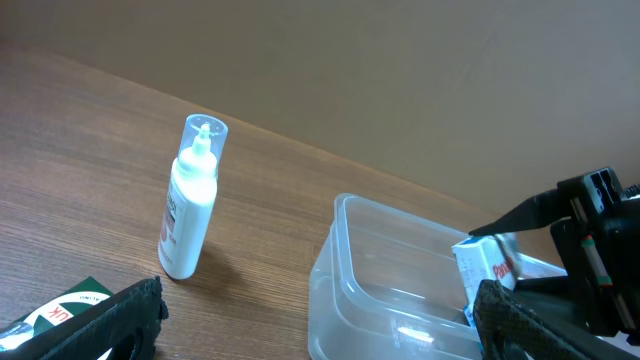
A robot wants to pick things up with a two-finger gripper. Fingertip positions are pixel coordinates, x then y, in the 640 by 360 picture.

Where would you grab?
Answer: [[160, 152], [231, 170]]

